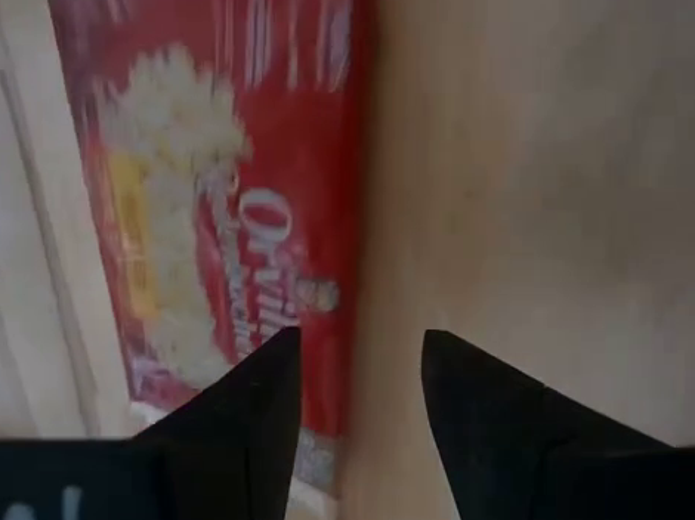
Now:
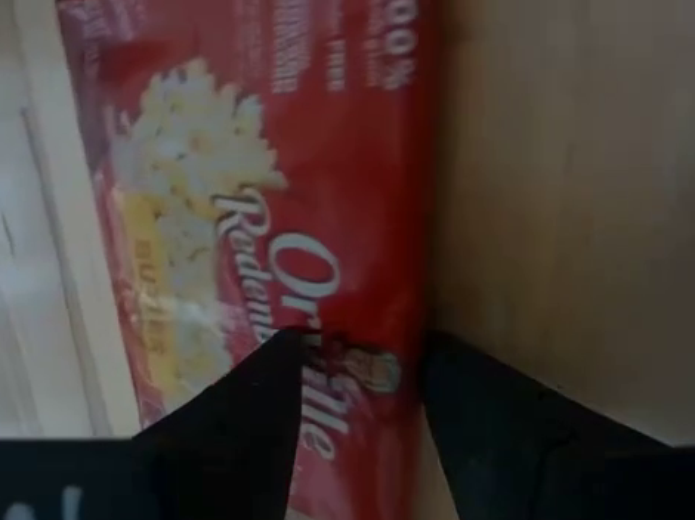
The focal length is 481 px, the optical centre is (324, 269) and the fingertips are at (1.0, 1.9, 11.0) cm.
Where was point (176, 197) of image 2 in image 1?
[161, 159]
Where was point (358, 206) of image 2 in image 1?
[308, 173]
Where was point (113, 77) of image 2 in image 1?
[100, 51]
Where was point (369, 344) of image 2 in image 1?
[316, 275]
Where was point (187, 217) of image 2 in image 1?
[170, 177]
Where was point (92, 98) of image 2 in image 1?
[81, 71]
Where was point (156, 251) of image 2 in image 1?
[140, 205]
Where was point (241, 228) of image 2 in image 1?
[216, 185]
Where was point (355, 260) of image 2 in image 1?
[304, 212]
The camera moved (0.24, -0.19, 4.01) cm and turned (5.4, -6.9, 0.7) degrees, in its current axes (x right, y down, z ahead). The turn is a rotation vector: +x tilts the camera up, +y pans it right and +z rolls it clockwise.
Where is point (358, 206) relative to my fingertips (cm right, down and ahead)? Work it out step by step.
Match in image 1: (308, 173)
Lens distortion: small, but there's too little parallax to triangulate reliably
Depth by eye ≈ 9.5 cm
Right of the camera = (x − centre x) × depth ÷ focal length = (358 − 324) × 9.5 ÷ 481 = 0.7 cm
Down from the camera = (y − centre y) × depth ÷ focal length = (206 − 269) × 9.5 ÷ 481 = -1.2 cm
From the fingertips = (right, down, depth) − fingertips = (0.7, -1.2, 9.5) − (1.0, 1.9, 11.0) = (-0.3, -3.1, -1.5) cm
Is that point where the fingertips would close? no
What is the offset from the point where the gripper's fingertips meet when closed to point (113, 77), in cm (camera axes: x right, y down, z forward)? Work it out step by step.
Match in image 1: (100, 51)
Lens distortion: small
With the camera's turn undone = (100, 51) rotated by (-5.4, 6.9, -0.7) degrees = (171, 114)
Disparity in x = 171 − 113 = 58 px
Pixels from centre = 171 − 324 = -153 px
Depth = (focal length × move right − pixels from centre × move ahead) ÷ disparity = (481 × 0.24 − (-153) × 4.01) ÷ 58 = (115.44 − (-613.53)) ÷ 58 = 728.97 ÷ 58 = 12.6 cm
Right of the camera = (x − centre x) × depth ÷ focal length = (113 − 324) × 12.6 ÷ 481 = -5.5 cm
Down from the camera = (y − centre y) × depth ÷ focal length = (77 − 269) × 12.6 ÷ 481 = -5.0 cm
From the fingertips = (right, down, depth) − fingertips = (-5.5, -5.0, 12.6) − (1.0, 1.9, 11.0) = (-6.5, -6.9, 1.6) cm
Is that point where the fingertips would close? no
